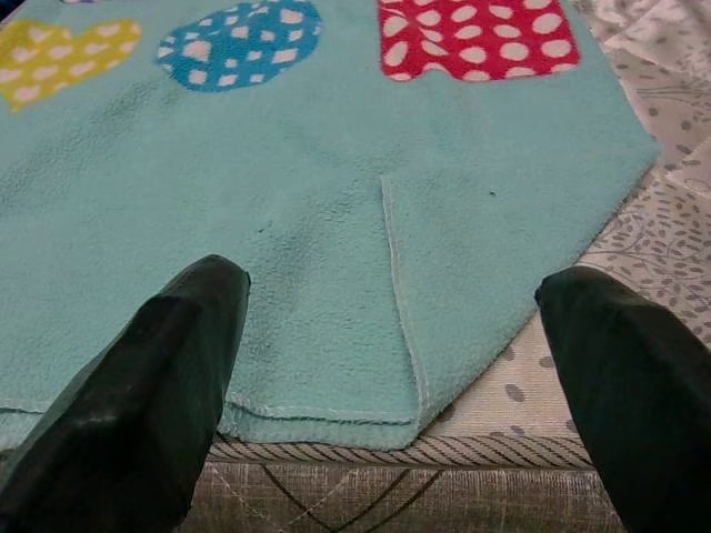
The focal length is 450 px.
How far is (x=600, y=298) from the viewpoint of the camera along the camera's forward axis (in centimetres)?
8.1

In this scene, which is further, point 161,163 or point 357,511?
point 161,163

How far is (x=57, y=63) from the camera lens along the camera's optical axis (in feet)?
1.17

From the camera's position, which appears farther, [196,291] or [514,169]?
[514,169]

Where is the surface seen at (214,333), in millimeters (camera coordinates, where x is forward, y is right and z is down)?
(79, -25, 13)

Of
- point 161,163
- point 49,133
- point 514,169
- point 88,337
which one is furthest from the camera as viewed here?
point 49,133

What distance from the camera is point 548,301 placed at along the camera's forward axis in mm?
99

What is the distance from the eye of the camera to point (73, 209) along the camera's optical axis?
0.25 meters

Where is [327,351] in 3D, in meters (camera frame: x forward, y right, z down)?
(0.183, -0.013, 0.038)

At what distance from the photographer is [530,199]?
21.7 cm

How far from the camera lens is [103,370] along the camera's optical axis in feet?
0.20

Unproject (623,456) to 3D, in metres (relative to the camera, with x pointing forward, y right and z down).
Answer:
(0.071, 0.043, 0.032)

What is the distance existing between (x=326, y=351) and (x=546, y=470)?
0.300 ft

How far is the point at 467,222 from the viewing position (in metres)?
0.21

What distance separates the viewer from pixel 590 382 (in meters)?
0.08

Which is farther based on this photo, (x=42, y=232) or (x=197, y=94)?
(x=197, y=94)

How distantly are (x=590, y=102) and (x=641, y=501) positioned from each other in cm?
25.8

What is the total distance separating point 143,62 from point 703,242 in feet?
1.25

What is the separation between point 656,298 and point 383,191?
132 millimetres

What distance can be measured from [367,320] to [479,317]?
0.05 meters

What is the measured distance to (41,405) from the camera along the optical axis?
0.18 meters

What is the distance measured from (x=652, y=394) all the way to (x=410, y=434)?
110mm

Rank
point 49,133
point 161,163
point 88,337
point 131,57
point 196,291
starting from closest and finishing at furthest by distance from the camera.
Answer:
point 196,291 → point 88,337 → point 161,163 → point 49,133 → point 131,57
